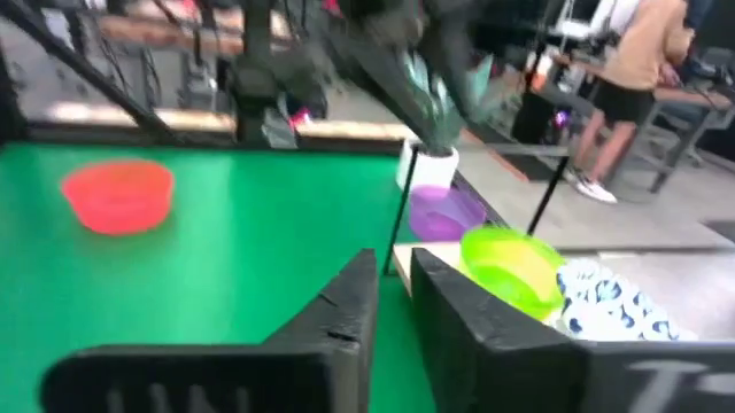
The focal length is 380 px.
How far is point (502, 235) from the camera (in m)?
0.413
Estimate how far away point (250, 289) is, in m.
0.394
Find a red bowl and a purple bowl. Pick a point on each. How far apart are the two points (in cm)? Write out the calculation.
Red bowl: pixel (118, 191), depth: about 48.1 cm
Purple bowl: pixel (448, 211), depth: about 58.5 cm
Gap across the image: about 44.6 cm
Depth gap = 58.5 - 48.1 = 10.4 cm
Distance = sqrt(gap across the image^2 + depth gap^2) = sqrt(44.6^2 + 10.4^2) = 45.8 cm
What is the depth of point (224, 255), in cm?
43.1
